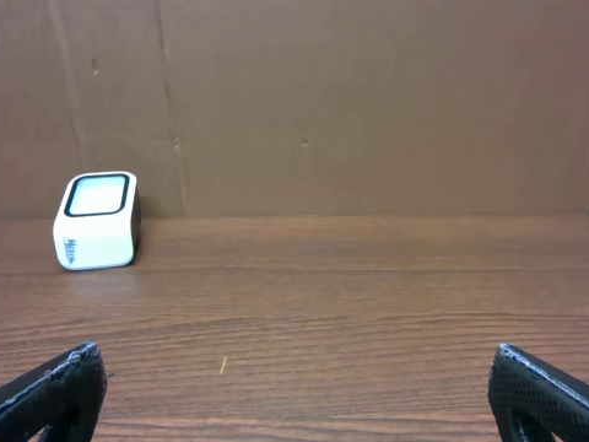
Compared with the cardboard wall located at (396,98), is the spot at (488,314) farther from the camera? no
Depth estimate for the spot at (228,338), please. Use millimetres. It's 383 mm away.
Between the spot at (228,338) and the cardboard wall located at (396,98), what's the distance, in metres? It comes to 0.413 m.
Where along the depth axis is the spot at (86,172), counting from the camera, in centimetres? 62.0 cm.
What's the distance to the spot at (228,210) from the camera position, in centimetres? Estimated at 65.1 cm.
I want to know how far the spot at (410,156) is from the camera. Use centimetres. Approximately 61.9 cm.
